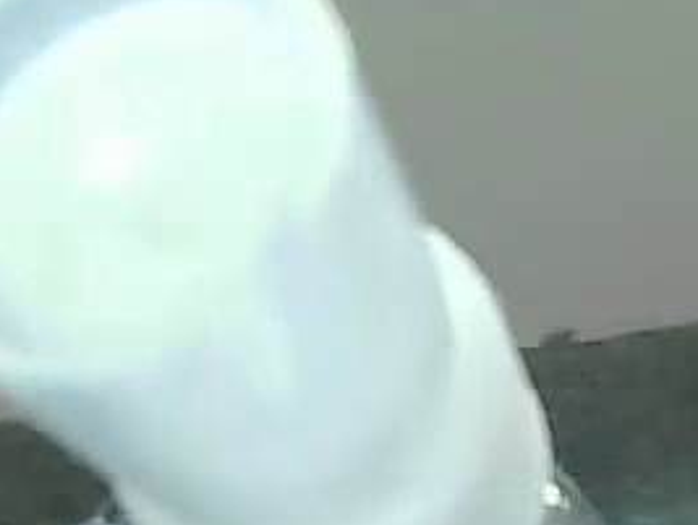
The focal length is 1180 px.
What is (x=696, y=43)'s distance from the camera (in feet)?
1.530

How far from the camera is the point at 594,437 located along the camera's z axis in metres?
0.466

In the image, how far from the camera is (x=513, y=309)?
1.656 ft

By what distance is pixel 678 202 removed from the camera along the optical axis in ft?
1.640

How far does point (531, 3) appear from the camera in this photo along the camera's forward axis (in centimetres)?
44.2
